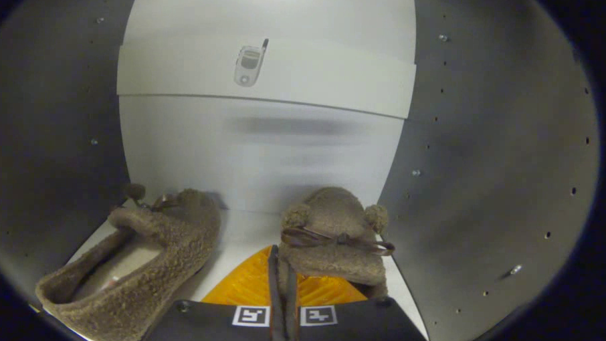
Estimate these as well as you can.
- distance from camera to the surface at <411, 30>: 0.174 meters
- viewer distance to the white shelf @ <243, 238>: 0.226 meters
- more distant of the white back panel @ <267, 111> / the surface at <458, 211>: the white back panel @ <267, 111>
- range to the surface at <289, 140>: 0.226 meters
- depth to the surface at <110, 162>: 0.188 meters
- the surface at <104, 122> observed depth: 0.163 meters
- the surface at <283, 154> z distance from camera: 0.234 meters
